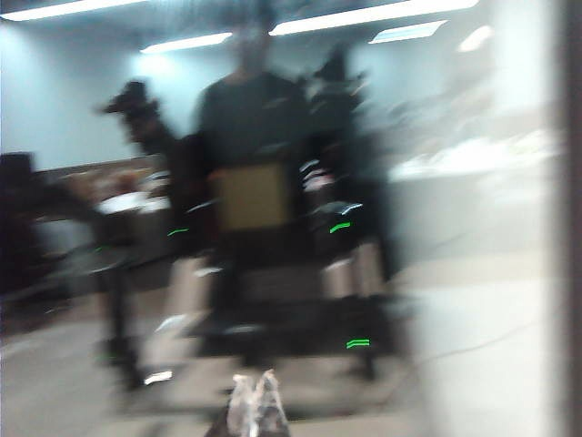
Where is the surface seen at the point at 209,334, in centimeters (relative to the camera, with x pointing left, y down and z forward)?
(25.4, 34.3, 121.3)

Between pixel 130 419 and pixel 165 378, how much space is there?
0.418 ft

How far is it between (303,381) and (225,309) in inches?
16.43

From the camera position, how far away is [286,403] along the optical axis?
0.960 metres

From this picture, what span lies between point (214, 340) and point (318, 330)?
30.9cm

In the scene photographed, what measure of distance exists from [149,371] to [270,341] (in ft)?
1.106

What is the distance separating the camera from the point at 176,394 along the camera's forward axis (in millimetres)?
1043

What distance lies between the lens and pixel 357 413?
93.4 cm

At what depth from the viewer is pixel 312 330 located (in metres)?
1.179

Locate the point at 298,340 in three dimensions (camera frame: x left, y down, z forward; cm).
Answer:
(-0.7, 34.8, 117.5)

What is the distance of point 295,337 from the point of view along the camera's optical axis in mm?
1172

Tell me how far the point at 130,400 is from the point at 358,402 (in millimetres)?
576

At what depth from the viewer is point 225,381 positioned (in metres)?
1.065

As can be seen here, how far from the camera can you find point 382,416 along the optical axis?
3.010 ft

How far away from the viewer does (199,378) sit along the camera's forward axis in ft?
3.567

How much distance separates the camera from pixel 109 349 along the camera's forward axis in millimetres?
1046

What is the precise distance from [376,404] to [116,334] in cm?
65.5

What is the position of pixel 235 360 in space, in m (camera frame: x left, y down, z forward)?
(0.168, 0.394, 1.138)
